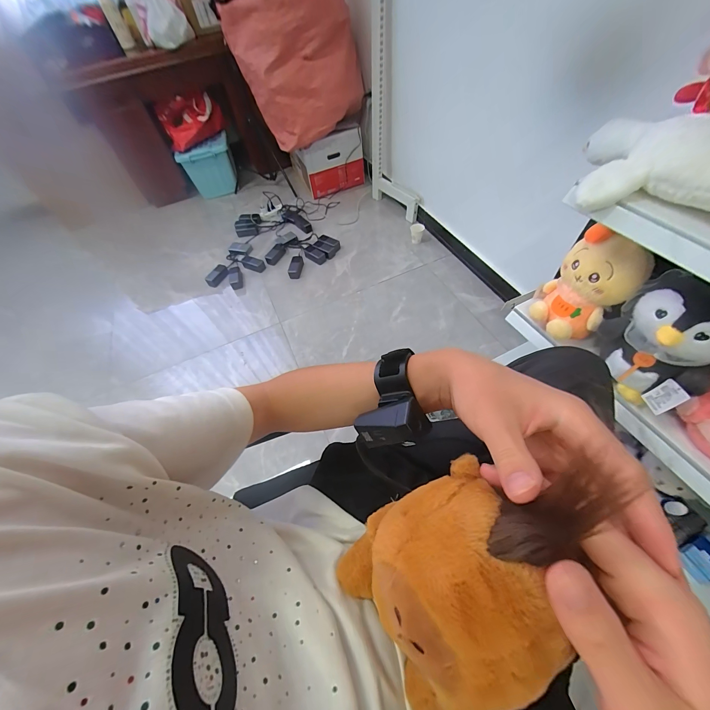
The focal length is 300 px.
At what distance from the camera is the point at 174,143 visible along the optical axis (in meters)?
2.05

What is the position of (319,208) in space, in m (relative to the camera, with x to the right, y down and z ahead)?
(-0.242, -0.991, 2.024)

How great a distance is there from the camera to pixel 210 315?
5.652 feet

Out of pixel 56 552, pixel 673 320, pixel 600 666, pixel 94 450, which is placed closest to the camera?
pixel 600 666

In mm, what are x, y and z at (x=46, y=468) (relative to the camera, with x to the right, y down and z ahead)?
(-198, 73, 193)

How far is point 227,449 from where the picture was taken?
32.4cm

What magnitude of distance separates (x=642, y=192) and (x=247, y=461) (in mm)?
1257

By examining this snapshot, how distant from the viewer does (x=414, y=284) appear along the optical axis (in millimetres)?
1534

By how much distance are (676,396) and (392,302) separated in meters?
1.11

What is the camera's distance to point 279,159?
2.33 m

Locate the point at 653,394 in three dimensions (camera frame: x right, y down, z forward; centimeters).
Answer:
(55.8, 7.3, 55.9)

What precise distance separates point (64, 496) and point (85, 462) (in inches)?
0.84

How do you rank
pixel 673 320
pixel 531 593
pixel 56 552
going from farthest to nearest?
1. pixel 673 320
2. pixel 56 552
3. pixel 531 593

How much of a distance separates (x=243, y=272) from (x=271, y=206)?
1.939 feet

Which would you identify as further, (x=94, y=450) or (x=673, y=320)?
(x=673, y=320)

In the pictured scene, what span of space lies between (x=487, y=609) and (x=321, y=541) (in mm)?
241

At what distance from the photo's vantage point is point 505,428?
0.19 meters

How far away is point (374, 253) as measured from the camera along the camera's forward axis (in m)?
1.77

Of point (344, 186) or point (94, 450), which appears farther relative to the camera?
point (344, 186)

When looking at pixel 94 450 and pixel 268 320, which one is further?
pixel 268 320

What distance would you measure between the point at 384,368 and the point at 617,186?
1.662 ft

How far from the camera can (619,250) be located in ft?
1.79

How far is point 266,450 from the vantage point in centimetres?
113.4
